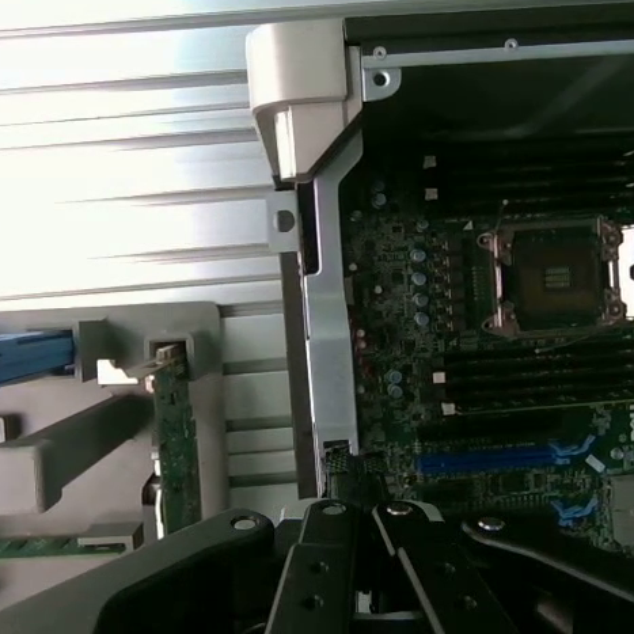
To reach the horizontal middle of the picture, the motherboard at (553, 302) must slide left.
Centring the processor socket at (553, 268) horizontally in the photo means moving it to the left.
